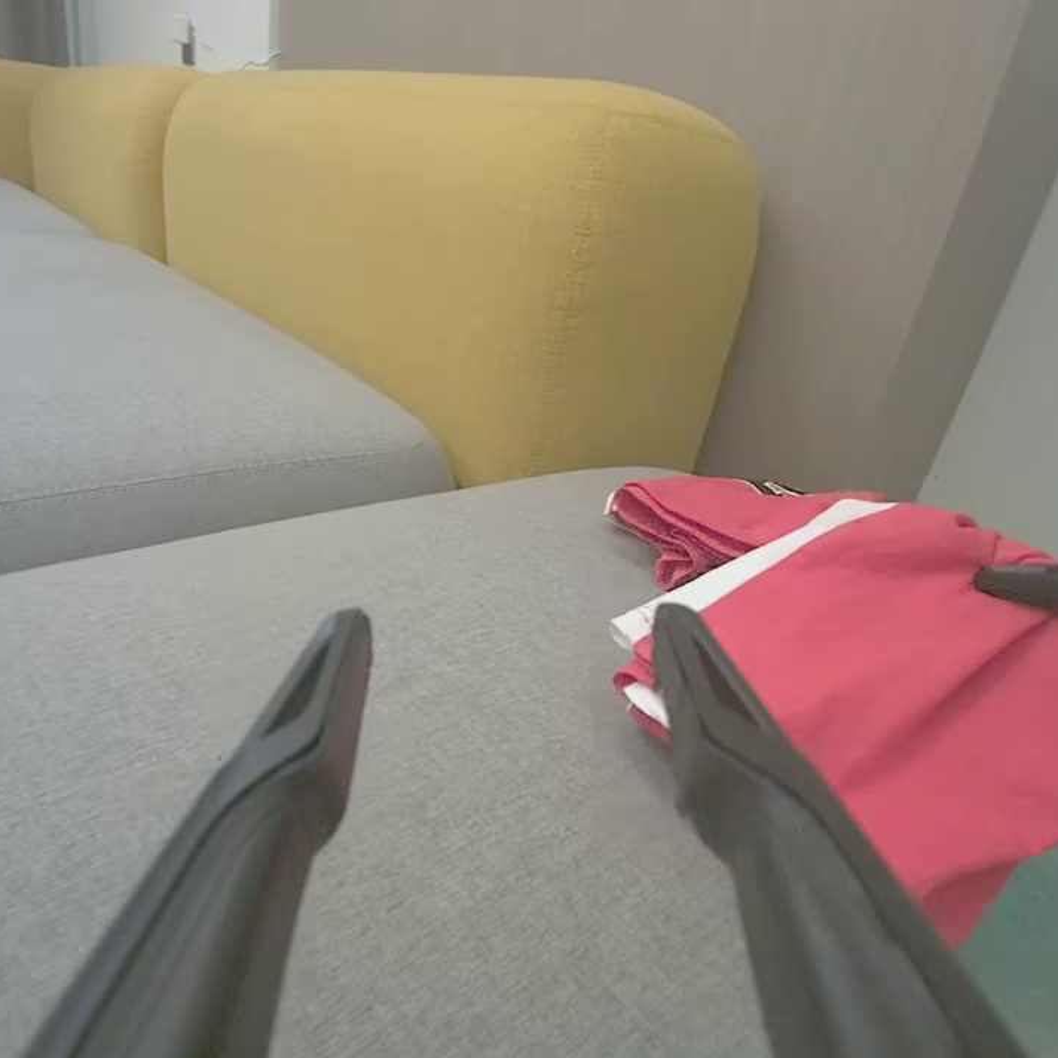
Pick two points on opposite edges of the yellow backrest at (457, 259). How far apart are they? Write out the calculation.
Physical size ≈ 41.5 cm
Edge pixels: (450, 454), (465, 76)
Size in pixels = √((465 − 450)² + (454 − 76)²) = 378 px
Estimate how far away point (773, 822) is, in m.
0.070
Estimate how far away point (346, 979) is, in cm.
19.9
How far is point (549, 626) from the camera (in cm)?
36.8
